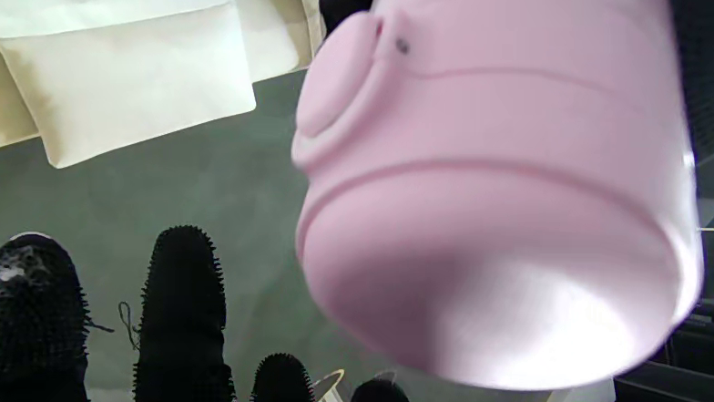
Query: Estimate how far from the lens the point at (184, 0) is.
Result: Approximately 643 mm.
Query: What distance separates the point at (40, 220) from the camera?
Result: It's roughly 525 mm from the lens.
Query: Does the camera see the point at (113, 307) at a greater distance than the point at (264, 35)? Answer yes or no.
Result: no
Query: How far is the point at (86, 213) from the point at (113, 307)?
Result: Just about 121 mm.
